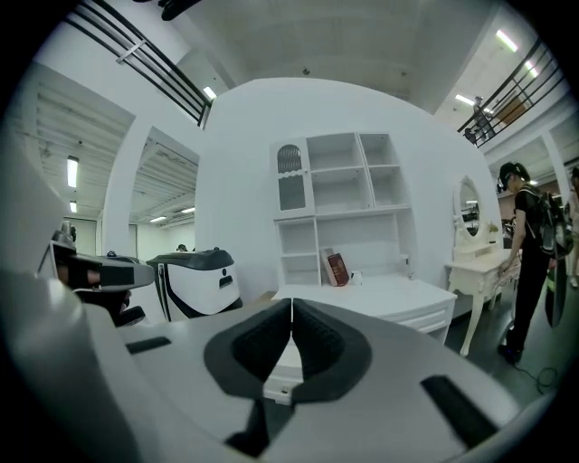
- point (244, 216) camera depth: 1.36 m
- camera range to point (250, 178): 1.37 m
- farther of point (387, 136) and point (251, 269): Point (251, 269)
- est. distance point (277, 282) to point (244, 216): 0.74 m
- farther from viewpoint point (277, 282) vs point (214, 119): Point (214, 119)
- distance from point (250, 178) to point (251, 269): 0.95 m
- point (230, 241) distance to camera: 1.38 m
